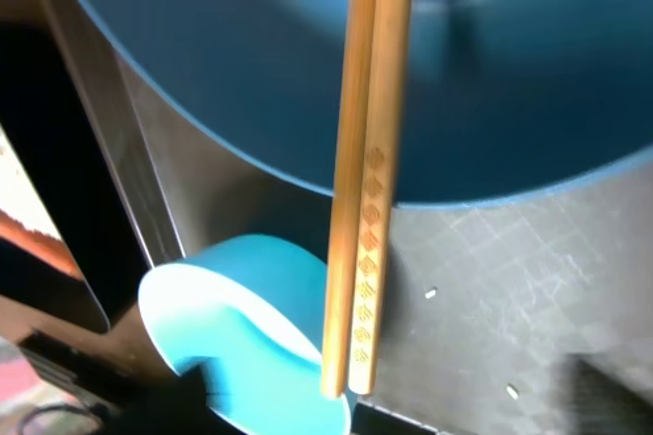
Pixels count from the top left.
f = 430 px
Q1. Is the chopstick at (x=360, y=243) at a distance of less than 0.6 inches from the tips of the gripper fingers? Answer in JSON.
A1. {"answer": false}

